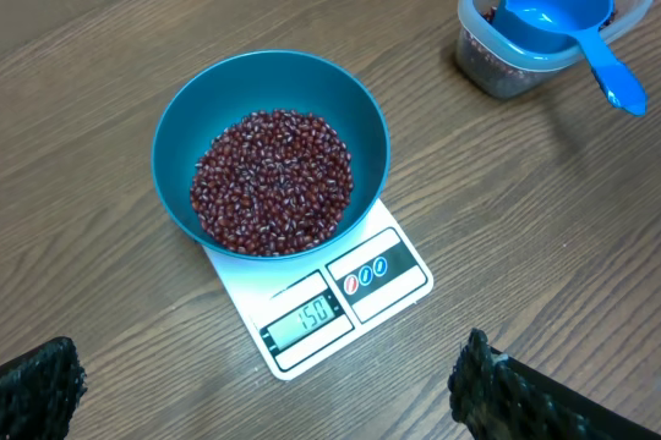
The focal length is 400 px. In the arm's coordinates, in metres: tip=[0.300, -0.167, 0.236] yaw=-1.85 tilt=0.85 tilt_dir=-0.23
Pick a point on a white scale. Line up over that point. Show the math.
White scale: pixel (312, 300)
Going straight down, the gripper lands at: (287, 377)
Gap right in the picture ≈ 0.021 m
Gap up in the picture ≈ 0.059 m
Picture right, in the arm's axes = (cos(yaw), sin(yaw)) = (cos(-1.85), sin(-1.85)) = (-0.276, -0.961)
Picture up, in the arm's axes = (-sin(yaw), cos(yaw)) = (0.961, -0.276)
Move = gap right × picture right + gap up × picture up = 0.021 × (-0.276, -0.961) + 0.059 × (0.961, -0.276) = (0.051, -0.036) m
New position = tip + move = (0.300, -0.167) + (0.051, -0.036) = (0.351, -0.203) m
Distance to move = √(0.051² + (-0.036)²) = 0.062 m
Already lined up (within 0.02 m)? 0.062 ≥ 0.02, so no
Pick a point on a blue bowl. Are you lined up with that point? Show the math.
Blue bowl: pixel (266, 80)
Going straight down, the gripper lands at: (287, 377)
Gap right in the picture ≈ -0.016 m
Gap up in the picture ≈ 0.226 m
Picture right, in the arm's axes = (cos(yaw), sin(yaw)) = (cos(-1.85), sin(-1.85)) = (-0.276, -0.961)
Picture up, in the arm's axes = (-sin(yaw), cos(yaw)) = (0.961, -0.276)
Move = gap right × picture right + gap up × picture up = -0.016 × (-0.276, -0.961) + 0.226 × (0.961, -0.276) = (0.222, -0.047) m
New position = tip + move = (0.300, -0.167) + (0.222, -0.047) = (0.522, -0.214) m
Distance to move = √(0.222² + (-0.047)²) = 0.227 m
Lined up (within 0.02 m)? 0.227 ≥ 0.02, so no
